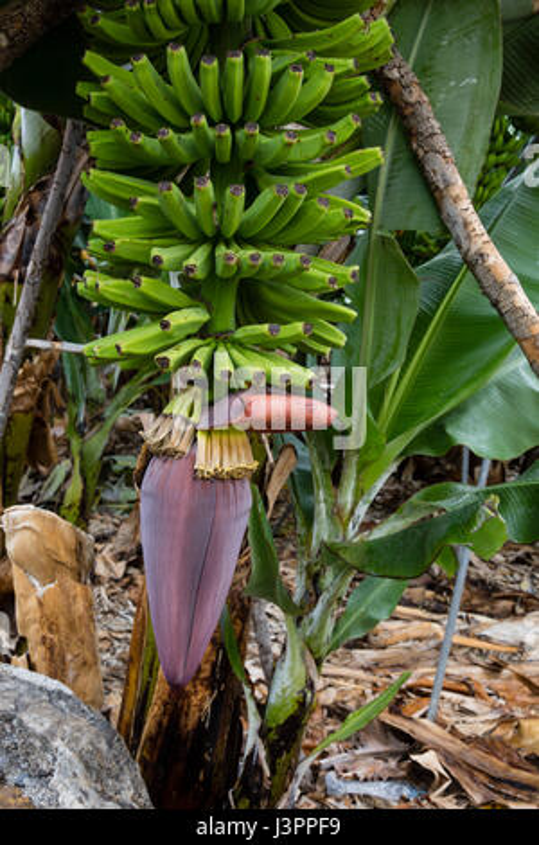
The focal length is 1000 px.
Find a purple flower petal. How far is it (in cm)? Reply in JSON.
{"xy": [189, 556], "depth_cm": 96.7}
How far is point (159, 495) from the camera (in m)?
0.98
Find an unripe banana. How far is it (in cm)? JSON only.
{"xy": [148, 337], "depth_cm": 104.0}
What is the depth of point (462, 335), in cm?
172.7
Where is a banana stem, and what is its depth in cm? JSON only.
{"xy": [221, 302], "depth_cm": 108.1}
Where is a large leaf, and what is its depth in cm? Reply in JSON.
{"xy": [421, 540], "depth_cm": 140.9}
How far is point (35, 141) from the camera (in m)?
1.71
